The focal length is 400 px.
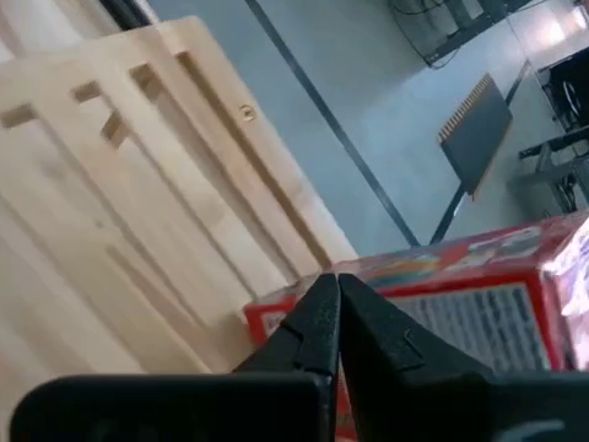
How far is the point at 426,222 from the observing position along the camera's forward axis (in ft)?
6.96

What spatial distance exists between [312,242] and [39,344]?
200mm

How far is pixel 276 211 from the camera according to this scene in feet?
0.65

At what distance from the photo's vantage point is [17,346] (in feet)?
0.84

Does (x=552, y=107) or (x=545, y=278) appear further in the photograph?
(x=552, y=107)

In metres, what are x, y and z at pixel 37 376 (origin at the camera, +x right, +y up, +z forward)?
(-0.167, -0.101, 0.259)

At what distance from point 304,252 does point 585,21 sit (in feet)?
18.30

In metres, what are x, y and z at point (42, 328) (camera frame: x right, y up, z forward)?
(-0.169, -0.072, 0.268)

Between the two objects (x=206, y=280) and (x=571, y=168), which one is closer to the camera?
(x=206, y=280)

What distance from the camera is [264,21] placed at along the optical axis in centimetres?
175.4

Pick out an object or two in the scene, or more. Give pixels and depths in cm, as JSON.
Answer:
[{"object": "red-edged box", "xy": [491, 311], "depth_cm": 10.5}]

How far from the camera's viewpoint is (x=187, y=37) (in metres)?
0.19

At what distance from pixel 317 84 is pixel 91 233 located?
1838mm

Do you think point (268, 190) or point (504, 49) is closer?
point (268, 190)

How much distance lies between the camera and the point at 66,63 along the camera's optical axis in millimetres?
154

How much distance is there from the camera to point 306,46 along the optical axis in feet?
6.17

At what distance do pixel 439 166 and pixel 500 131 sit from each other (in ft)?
3.56

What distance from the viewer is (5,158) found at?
0.13 metres
